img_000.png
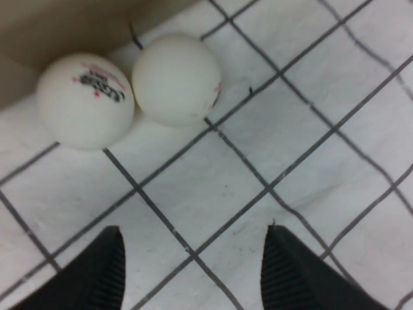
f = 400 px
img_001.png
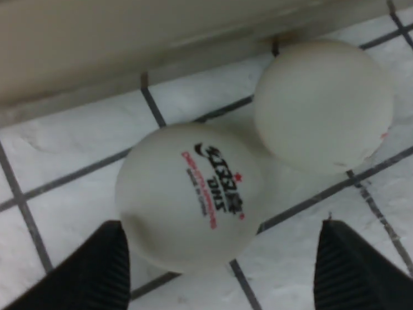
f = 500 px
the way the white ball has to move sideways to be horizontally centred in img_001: left.
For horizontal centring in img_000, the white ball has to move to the right.
